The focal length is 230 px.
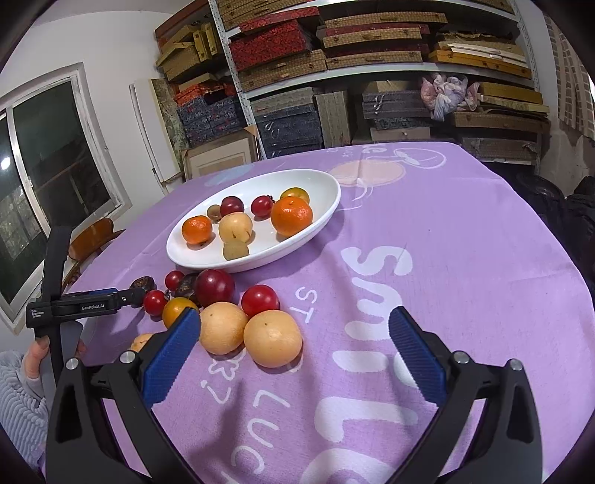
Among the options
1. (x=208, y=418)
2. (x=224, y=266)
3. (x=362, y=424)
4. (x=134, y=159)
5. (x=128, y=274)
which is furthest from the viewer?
(x=134, y=159)

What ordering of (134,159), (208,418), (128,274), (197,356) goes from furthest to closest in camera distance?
1. (134,159)
2. (128,274)
3. (197,356)
4. (208,418)

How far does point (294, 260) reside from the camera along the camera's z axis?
25.1 centimetres

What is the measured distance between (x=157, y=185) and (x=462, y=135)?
1.97 meters

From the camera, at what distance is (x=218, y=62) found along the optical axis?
1216 mm

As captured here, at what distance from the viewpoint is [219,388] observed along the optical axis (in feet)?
0.47

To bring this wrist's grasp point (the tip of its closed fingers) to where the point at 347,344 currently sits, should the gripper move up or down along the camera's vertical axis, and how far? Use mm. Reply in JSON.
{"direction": "down", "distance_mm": 37}

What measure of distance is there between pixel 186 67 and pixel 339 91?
1.12m

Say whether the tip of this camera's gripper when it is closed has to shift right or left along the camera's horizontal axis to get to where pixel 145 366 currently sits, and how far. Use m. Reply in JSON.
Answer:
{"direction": "left", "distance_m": 0.054}

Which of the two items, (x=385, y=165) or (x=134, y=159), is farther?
(x=134, y=159)

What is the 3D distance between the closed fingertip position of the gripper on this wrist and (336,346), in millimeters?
55

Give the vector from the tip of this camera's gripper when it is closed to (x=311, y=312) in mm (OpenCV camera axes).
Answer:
(14, 20, 58)

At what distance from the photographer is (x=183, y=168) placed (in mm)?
1552

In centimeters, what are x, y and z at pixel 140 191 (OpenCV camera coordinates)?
(-104.4, -36.6, 127.2)

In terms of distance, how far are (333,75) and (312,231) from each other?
3.904 ft

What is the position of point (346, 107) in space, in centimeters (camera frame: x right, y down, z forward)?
(30.3, -78.4, 111.4)

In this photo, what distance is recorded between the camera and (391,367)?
0.13m

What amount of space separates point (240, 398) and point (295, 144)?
140.1cm

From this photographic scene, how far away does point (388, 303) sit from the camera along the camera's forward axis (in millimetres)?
173

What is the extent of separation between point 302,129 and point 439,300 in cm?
132.5

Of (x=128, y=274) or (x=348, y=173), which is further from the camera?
(x=348, y=173)

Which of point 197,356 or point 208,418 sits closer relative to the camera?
point 208,418

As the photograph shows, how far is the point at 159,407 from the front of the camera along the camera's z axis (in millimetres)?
132

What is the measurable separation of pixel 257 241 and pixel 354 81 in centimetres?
130.8

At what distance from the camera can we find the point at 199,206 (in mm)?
382

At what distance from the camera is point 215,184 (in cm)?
61.5

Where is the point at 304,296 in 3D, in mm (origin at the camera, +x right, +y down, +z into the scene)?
(10, 47, 204)
